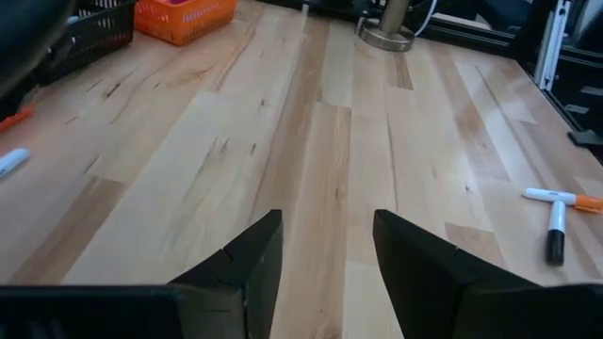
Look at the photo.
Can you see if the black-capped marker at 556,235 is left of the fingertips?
No

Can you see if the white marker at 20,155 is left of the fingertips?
Yes

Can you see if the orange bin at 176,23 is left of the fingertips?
Yes

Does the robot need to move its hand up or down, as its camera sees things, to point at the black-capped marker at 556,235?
Down

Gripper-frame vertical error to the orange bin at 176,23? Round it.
Up by 0.10 m

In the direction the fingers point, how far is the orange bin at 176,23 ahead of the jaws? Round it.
About 0.32 m

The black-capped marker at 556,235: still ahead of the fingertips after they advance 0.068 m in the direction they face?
Yes

